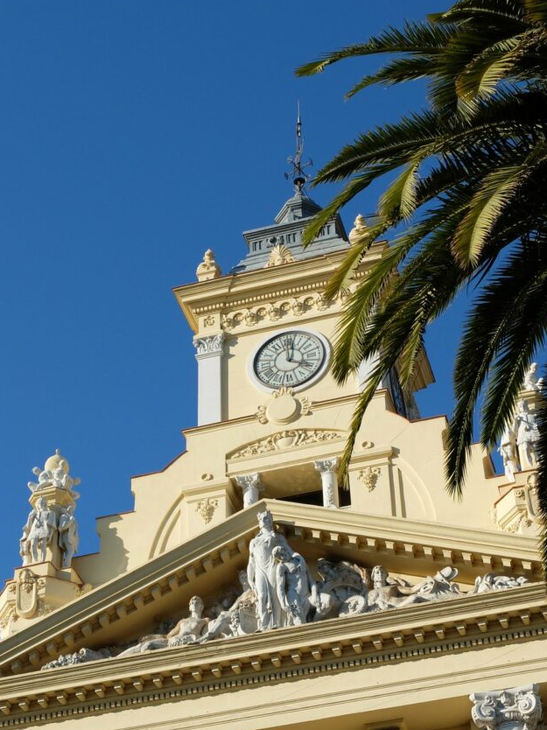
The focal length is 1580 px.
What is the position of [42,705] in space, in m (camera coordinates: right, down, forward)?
(-3.78, 5.56, 25.73)

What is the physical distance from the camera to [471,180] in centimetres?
1703

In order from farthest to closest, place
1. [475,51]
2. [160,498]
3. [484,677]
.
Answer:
[160,498] → [484,677] → [475,51]

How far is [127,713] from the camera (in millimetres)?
25416

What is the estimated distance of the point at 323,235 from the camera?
37698 mm

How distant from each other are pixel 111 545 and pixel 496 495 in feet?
24.1

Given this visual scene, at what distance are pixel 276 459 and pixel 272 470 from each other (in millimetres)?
256

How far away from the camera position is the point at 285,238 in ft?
125

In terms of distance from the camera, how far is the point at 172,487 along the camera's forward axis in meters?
30.4

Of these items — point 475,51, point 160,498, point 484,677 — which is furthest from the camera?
point 160,498

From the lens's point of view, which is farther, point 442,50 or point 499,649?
point 499,649

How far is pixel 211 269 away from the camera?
35080 mm

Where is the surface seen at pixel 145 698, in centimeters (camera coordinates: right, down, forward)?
(-206, 539, 2541)

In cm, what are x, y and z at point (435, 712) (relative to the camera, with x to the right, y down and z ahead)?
(251, 540, 2441)

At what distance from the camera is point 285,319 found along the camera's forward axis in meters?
33.7

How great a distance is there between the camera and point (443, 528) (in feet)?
83.0

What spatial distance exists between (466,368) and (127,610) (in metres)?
10.8

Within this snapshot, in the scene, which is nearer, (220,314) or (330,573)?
(330,573)

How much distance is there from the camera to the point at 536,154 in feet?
52.0

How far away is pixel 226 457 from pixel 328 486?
92.1 inches

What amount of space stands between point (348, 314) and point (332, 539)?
9.10 meters

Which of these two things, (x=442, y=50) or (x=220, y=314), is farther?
(x=220, y=314)

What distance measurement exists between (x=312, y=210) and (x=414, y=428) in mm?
12188
